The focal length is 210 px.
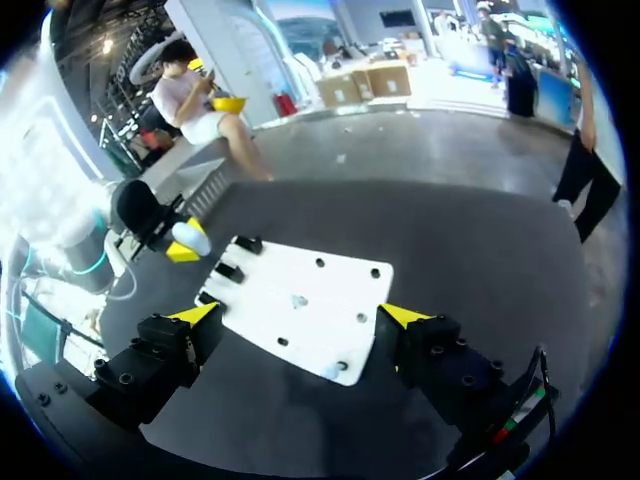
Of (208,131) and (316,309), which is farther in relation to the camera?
(208,131)

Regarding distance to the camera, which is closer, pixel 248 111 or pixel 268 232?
pixel 268 232

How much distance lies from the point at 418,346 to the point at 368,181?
1.179 feet

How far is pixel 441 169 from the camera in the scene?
4.321ft

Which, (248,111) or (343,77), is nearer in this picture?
(343,77)

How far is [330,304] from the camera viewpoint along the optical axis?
0.254 metres

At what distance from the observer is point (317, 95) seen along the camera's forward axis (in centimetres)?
286.8

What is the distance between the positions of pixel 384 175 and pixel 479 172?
787 millimetres

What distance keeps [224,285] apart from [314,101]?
3.486 m

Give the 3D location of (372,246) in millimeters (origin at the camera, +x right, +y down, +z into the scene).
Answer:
(93, 19, 293)

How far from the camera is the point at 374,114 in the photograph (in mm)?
2331

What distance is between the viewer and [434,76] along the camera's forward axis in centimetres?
242.3

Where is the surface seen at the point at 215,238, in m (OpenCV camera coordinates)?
(-0.202, 0.012, 0.438)

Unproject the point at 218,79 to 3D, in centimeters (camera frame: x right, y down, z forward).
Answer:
(-148.5, -258.2, 263.2)

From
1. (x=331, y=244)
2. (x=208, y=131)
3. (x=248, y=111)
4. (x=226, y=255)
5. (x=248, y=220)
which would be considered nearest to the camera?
(x=331, y=244)

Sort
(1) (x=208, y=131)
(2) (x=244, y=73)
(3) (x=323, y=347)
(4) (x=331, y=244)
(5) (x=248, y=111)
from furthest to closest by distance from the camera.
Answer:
(5) (x=248, y=111), (2) (x=244, y=73), (1) (x=208, y=131), (4) (x=331, y=244), (3) (x=323, y=347)

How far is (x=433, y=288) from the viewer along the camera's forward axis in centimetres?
21.9

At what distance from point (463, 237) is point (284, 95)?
364.3 cm

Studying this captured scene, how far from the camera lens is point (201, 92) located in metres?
1.003

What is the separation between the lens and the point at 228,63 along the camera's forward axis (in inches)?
95.64

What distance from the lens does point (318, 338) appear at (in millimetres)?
230

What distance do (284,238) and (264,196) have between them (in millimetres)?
154

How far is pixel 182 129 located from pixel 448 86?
3.449 m
